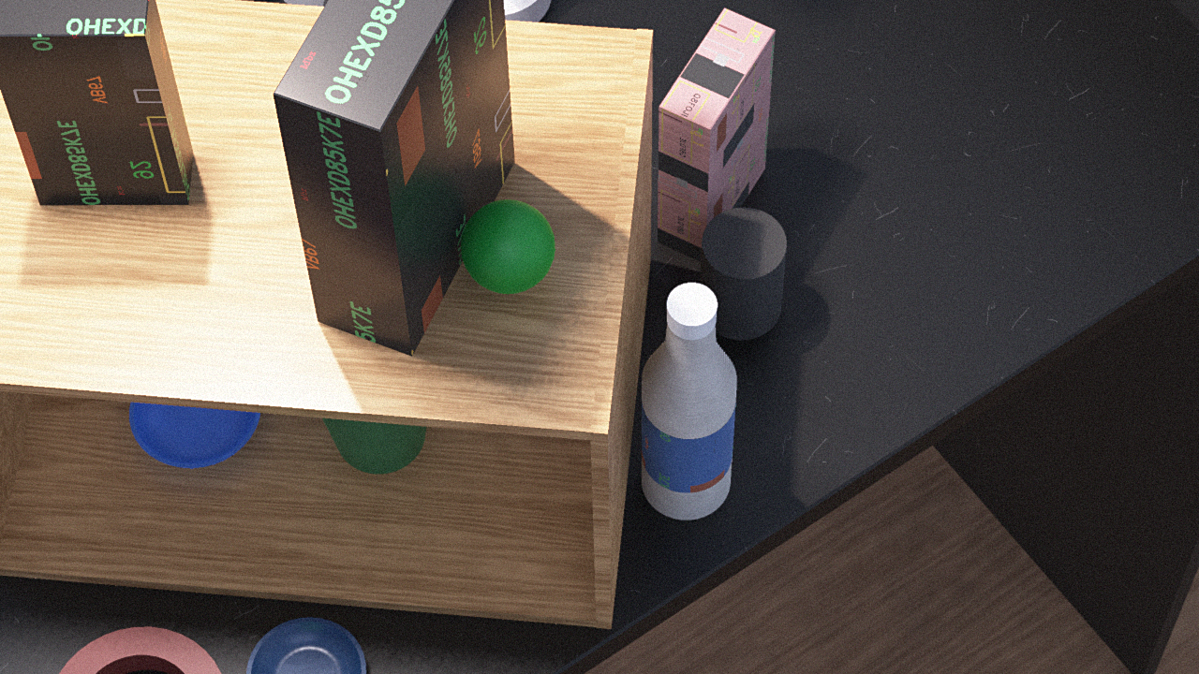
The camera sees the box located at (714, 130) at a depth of 5.9 ft.
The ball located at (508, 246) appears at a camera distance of 5.2 ft.
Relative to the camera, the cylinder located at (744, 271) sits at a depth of 6.0 ft.
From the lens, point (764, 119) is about 6.3 ft away.
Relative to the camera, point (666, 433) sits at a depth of 5.7 ft.
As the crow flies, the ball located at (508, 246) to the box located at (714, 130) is 0.9 ft.
